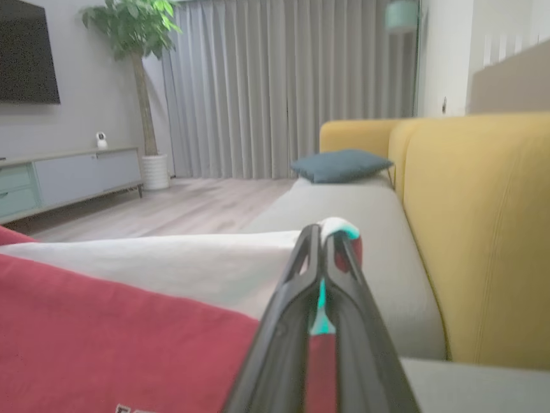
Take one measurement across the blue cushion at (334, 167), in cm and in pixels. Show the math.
Real span ≈ 50.4 cm
Opposite edges: (297, 173), (386, 159)
Span in pixels = √((386 - 297)² + (173 - 159)²) = 90 px
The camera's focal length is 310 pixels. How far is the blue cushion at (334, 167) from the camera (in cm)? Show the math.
Distance from the camera = focal length · real span / span in pixels = 310 · 50.4 / 90 = 173.6 cm
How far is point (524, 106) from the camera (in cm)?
97.9
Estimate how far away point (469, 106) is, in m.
1.553
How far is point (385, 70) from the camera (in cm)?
343.8
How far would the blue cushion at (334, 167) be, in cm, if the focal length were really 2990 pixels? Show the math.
Distance from the camera = focal length · real span / span in pixels = 2990 · 50.4 / 90 = 1674.4 cm
